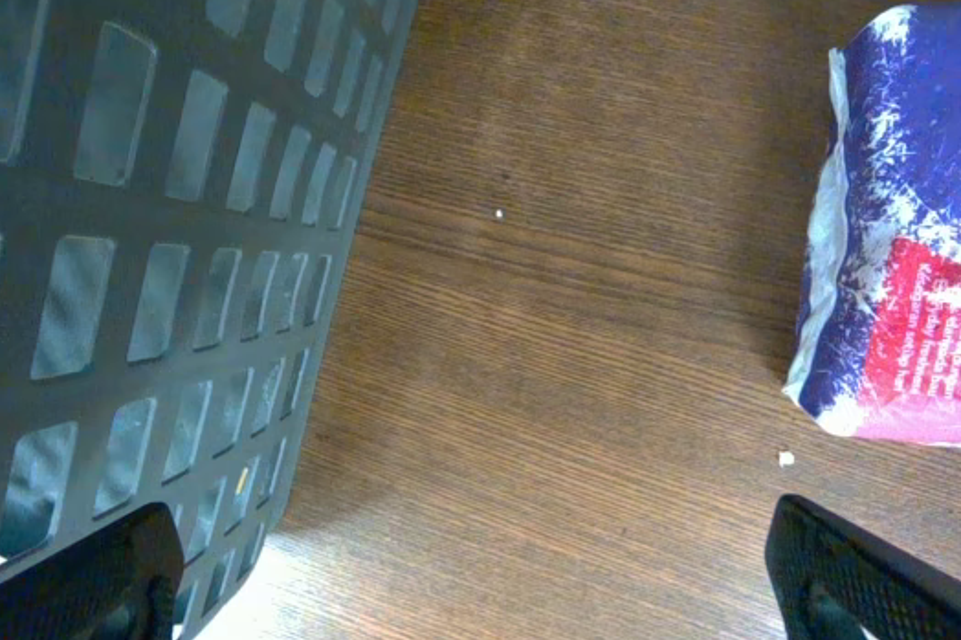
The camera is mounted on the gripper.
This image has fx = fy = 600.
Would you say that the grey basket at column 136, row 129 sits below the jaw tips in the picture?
No.
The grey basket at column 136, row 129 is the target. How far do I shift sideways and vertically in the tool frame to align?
Left 6.4 cm and up 5.6 cm.
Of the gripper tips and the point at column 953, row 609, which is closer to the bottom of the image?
The point at column 953, row 609.
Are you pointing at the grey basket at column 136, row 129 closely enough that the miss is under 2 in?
No.
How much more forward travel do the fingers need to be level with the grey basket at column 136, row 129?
4.6 cm.
